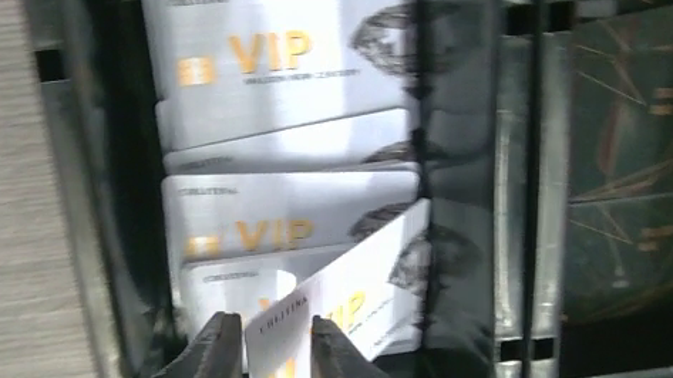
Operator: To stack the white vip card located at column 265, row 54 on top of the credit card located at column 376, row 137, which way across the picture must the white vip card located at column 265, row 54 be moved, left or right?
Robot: Right.
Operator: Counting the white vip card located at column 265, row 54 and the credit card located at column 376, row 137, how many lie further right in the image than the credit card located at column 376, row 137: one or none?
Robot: None.
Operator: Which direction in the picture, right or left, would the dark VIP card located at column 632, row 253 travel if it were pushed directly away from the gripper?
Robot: Right.
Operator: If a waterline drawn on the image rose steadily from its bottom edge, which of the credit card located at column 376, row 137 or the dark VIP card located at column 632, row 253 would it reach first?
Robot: The dark VIP card.
